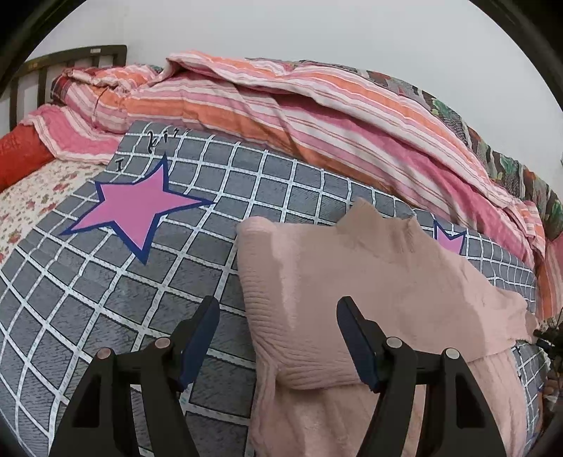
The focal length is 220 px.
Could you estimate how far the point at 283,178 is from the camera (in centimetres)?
27.4

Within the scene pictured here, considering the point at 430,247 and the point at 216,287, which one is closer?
the point at 216,287

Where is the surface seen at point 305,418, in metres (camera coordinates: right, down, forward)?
(0.016, 0.099, 0.093)

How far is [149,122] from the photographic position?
0.913 ft

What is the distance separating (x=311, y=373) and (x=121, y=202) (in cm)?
25.8

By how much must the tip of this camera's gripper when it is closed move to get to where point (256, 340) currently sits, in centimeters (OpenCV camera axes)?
(-1.3, 2.4, -0.7)

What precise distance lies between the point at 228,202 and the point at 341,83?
0.27 metres

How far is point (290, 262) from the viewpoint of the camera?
0.18m

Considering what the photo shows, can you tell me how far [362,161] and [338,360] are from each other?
0.28 meters

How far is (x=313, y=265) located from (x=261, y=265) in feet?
0.17

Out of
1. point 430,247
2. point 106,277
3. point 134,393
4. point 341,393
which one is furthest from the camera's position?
point 430,247

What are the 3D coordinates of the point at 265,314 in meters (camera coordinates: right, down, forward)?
(-0.009, 0.046, 0.136)

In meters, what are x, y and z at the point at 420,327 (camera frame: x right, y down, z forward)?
(0.138, 0.081, 0.166)

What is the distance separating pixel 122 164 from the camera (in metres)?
0.26

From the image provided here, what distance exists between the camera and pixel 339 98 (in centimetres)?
25.7

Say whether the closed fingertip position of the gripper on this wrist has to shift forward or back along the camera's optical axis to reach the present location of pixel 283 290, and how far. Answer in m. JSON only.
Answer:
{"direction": "forward", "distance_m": 0.027}

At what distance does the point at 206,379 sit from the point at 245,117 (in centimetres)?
33.2

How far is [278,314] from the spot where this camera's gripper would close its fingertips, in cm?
1.5

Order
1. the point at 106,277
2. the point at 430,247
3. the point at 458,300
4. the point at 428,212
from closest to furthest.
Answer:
the point at 106,277 → the point at 458,300 → the point at 430,247 → the point at 428,212

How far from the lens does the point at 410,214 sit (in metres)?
0.29

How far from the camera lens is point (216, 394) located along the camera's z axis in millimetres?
100

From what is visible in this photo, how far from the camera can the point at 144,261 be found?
0.16 m

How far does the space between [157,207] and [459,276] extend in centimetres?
42.4

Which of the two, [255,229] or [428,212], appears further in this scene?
[428,212]

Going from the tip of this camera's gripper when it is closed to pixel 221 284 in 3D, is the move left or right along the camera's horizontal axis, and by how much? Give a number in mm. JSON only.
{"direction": "left", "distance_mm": 45}

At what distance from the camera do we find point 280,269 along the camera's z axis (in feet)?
0.57

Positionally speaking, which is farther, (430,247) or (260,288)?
(430,247)
